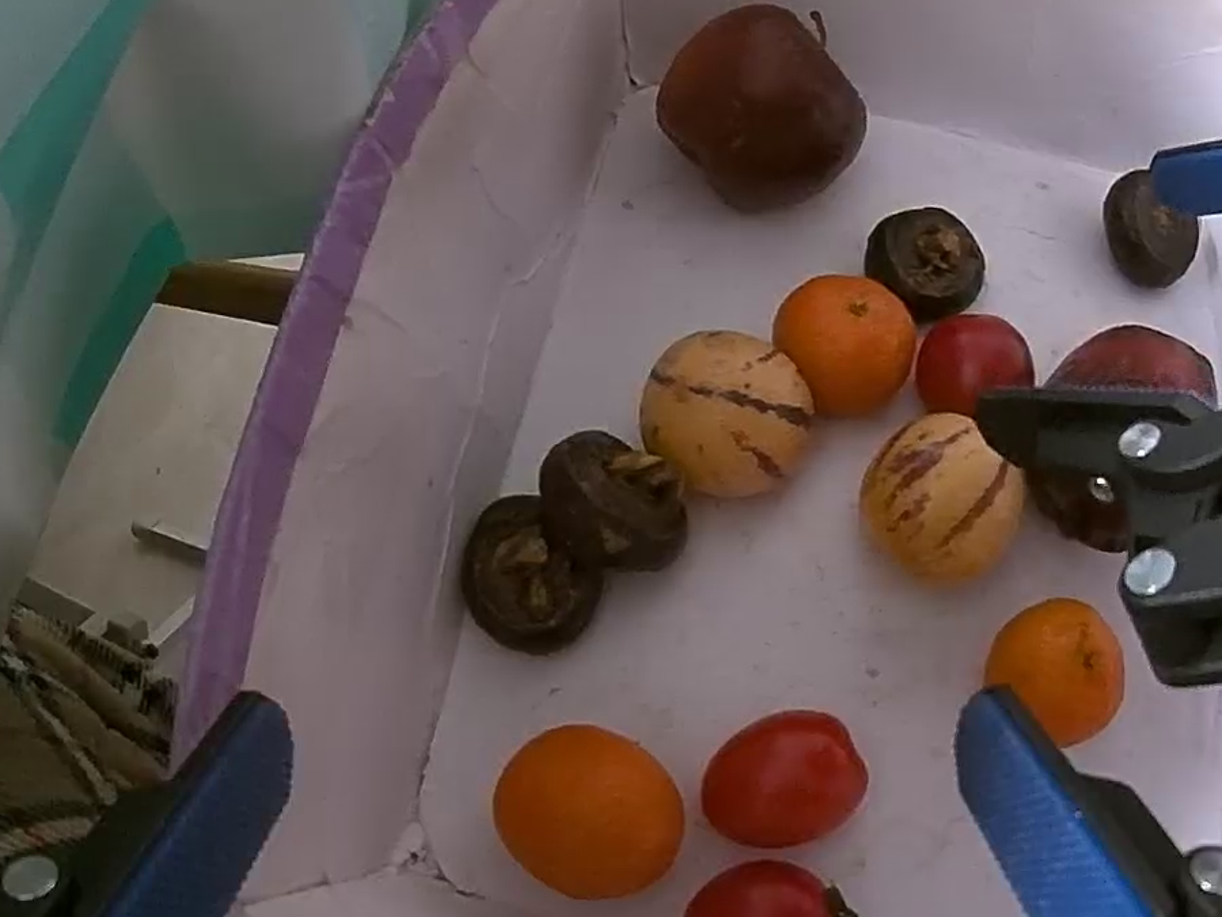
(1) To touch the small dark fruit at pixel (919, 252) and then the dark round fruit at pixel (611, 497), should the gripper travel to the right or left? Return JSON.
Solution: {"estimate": "left"}
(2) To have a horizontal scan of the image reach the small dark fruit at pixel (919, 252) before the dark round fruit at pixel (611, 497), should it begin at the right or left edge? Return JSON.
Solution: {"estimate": "right"}
